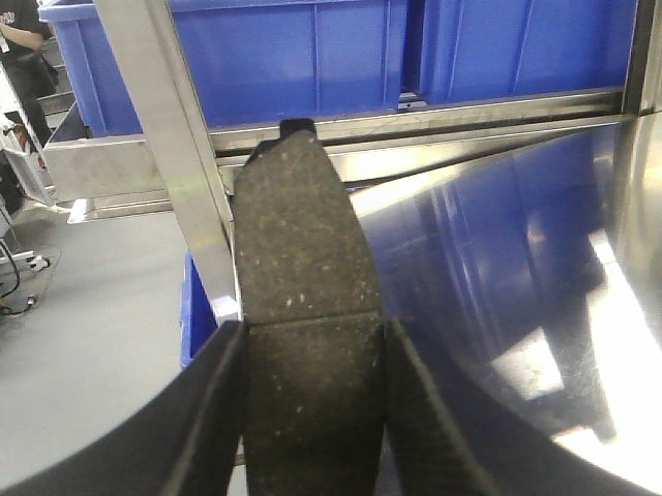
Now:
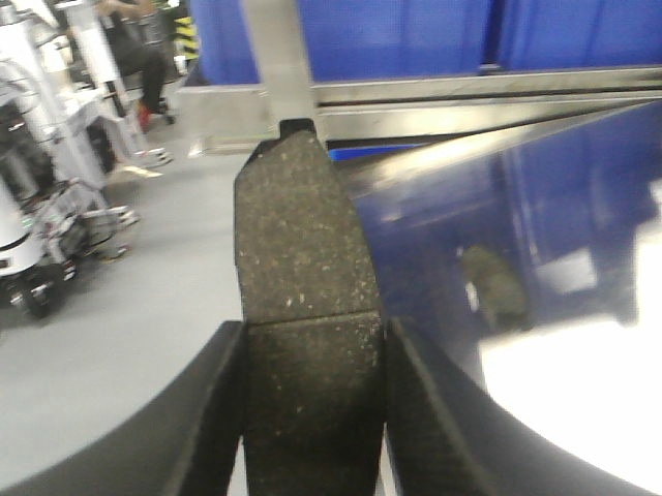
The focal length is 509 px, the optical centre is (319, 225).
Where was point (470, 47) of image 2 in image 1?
[387, 77]
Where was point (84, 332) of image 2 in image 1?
out of view
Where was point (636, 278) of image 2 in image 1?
[599, 375]
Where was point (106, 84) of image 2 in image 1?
[7, 115]
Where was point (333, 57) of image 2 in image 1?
[235, 96]
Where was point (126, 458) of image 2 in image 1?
on the gripper
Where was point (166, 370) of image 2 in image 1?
[84, 440]
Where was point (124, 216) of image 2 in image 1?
[33, 261]
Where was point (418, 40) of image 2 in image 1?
[330, 74]
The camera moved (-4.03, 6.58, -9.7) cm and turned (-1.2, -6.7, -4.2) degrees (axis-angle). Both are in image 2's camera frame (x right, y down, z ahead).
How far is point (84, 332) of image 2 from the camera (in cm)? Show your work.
In image 1: out of view, so can't triangulate
Depth ≈ 178.7 cm
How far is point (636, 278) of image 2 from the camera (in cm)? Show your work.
In image 1: (599, 375)
Lens distortion: small
With the camera's turn undone = (599, 375) rotated by (1.2, 6.7, 4.2) degrees = (667, 398)
Shift in y = 398 - 278 = 120 px
Pixels from centre = 398 - 225 = 173 px
Depth = (focal length * move down - pixels from centre * move ahead) / shift = (509 * 6.58 - 173 * (-9.7)) / 120 = (3349.22 - (-1678.1)) / 120 = 5027.32 / 120 = 41.9 cm
